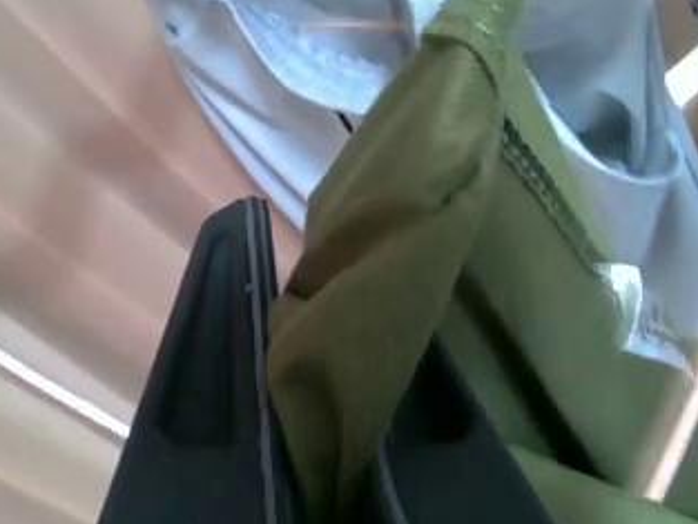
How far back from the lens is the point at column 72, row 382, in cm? Around 70.1 centimetres.
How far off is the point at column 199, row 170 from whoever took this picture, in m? Depth: 0.767 metres.
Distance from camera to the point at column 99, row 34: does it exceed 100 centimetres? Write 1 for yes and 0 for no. 0
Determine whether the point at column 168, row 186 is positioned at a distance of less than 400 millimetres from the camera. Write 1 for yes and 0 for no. 0
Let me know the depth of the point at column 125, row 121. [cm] 69.6 centimetres, roughly.
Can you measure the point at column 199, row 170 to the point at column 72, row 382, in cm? The distance is about 25.8 centimetres.
